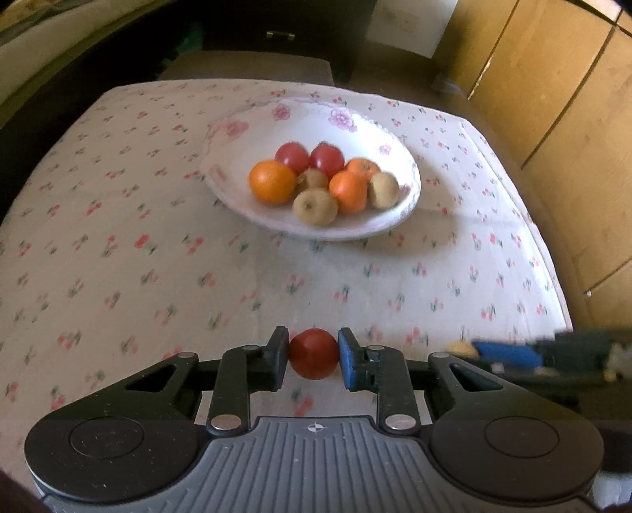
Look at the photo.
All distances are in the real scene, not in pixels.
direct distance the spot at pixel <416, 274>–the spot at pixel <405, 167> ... 10.0 cm
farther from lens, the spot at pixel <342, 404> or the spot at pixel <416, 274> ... the spot at pixel <416, 274>
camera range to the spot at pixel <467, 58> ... 86.6 cm
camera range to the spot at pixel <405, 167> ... 25.4 cm
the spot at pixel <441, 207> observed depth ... 27.7 cm
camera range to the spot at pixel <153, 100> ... 29.5 cm
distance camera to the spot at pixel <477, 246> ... 26.2 cm
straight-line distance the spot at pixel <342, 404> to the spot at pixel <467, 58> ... 131.9 cm
